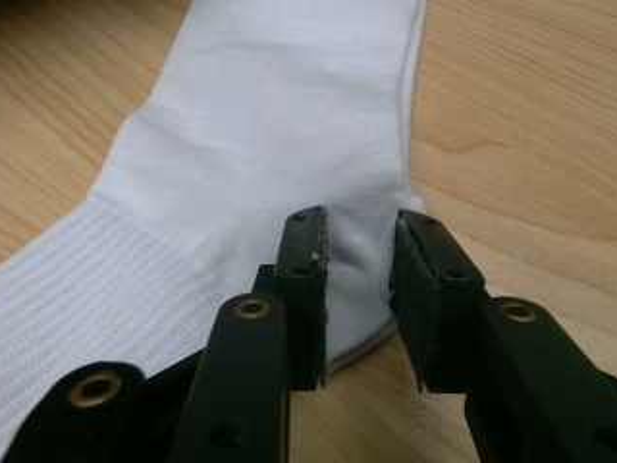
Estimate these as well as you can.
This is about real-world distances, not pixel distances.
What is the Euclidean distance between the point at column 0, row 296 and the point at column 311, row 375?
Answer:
0.092 metres
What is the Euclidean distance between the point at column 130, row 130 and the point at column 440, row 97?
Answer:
0.103 metres
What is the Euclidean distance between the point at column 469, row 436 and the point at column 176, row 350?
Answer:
0.068 metres
